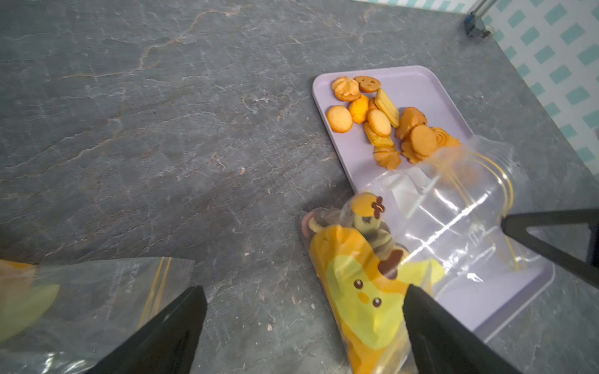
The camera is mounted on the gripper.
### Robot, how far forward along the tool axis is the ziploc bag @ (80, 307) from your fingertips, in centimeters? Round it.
Approx. 5 centimeters.

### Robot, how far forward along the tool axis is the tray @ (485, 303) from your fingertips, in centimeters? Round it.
Approx. 11 centimeters.

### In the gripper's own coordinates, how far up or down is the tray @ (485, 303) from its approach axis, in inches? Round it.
The gripper's vertical error to the tray @ (485, 303), expressed in its own frame, is 6 inches down.

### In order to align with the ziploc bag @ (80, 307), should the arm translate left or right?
Easy: left.

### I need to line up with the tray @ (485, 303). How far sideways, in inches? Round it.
9 inches to the right, approximately.

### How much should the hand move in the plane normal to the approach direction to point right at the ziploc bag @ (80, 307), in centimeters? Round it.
The gripper should go 18 centimeters to the left and 8 centimeters down.

